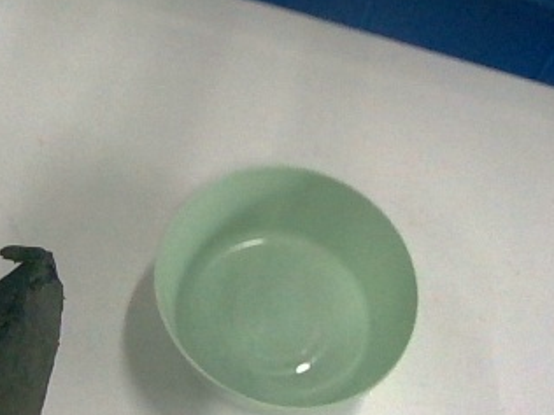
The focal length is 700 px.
1. Can I get the width of the bowl at (288,288)? Reply in plain English.
Side to side, the width of the bowl at (288,288) is about 11.8 cm.
